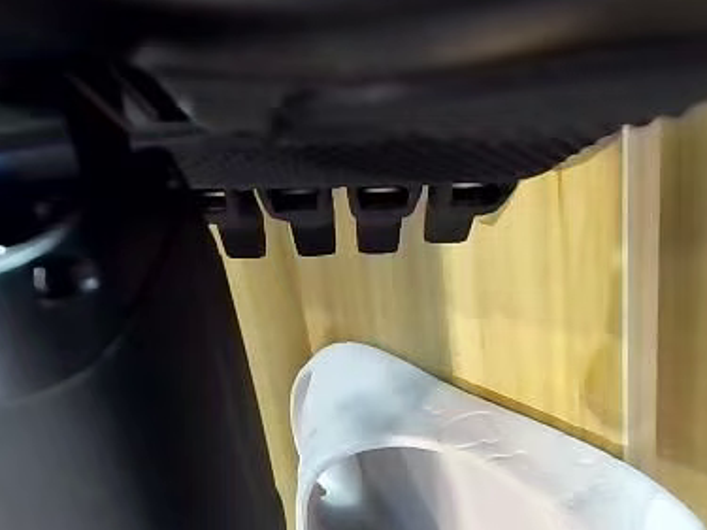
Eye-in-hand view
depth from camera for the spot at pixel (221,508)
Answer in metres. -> 0.061 metres
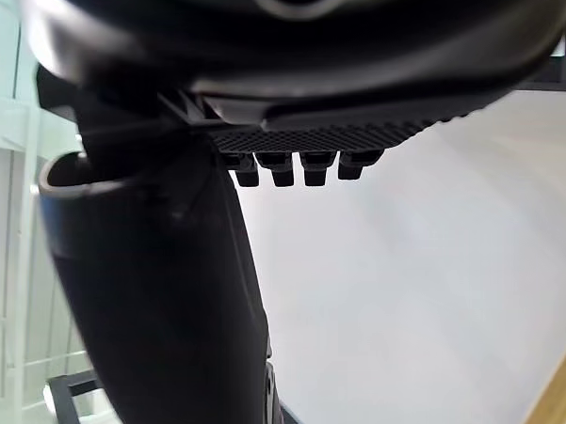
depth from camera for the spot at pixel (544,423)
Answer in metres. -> 0.223 metres
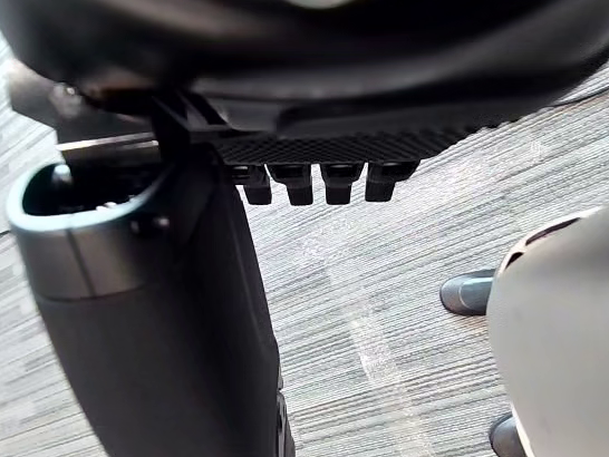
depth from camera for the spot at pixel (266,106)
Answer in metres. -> 0.048 metres
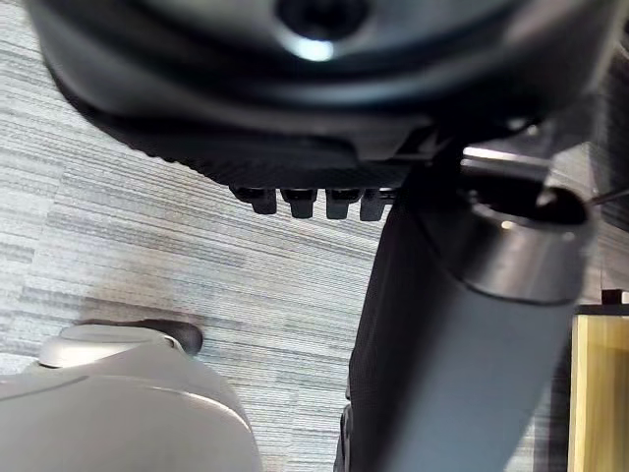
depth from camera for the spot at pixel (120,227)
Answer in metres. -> 0.482 metres
